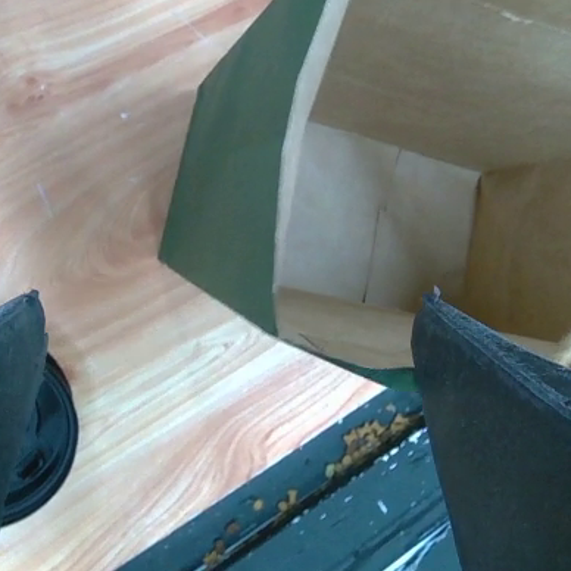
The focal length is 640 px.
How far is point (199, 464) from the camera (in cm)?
39.1
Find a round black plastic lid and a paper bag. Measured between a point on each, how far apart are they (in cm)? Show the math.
Round black plastic lid: pixel (50, 440), depth ≈ 32.1 cm
Paper bag: pixel (518, 116), depth ≈ 32.6 cm
Difference in the image plane ≈ 29.1 cm
Depth difference = 32.6 − 32.1 = 0.5 cm
Distance = √(difference in the image plane² + depth difference²) = √(29.1² + 0.5²) = 29.1 cm
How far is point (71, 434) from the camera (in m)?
0.32
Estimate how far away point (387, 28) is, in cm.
27.1
